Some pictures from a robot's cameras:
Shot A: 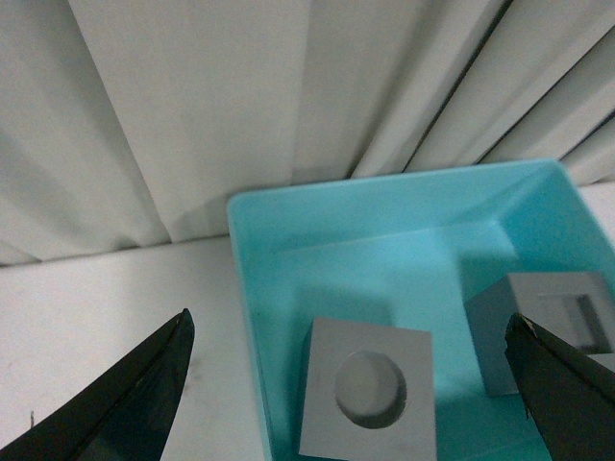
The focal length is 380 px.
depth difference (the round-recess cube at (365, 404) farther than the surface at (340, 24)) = 6.5 centimetres
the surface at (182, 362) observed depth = 9.2 centimetres
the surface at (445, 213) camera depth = 40.4 centimetres
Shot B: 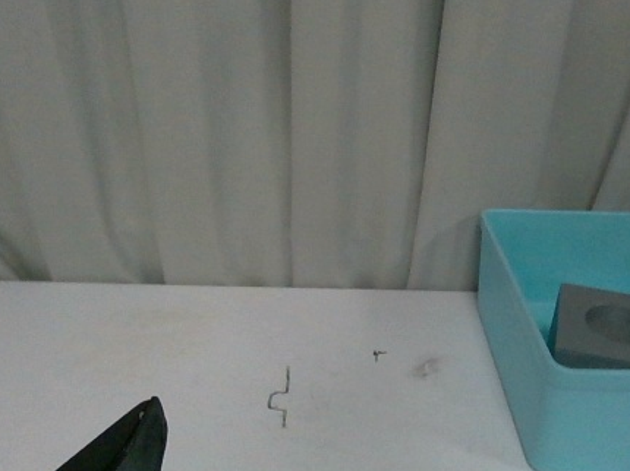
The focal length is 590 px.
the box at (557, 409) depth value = 35.7 centimetres
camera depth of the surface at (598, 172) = 53.3 centimetres
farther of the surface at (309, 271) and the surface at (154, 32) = the surface at (309, 271)
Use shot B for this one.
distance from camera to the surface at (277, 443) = 42.3 centimetres
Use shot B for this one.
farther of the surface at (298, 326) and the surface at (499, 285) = the surface at (298, 326)
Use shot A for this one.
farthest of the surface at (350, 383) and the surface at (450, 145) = the surface at (450, 145)
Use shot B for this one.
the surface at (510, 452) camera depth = 41.1 centimetres
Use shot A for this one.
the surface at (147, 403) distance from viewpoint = 7.7 centimetres
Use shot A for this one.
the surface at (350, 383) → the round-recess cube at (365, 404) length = 1.7 centimetres
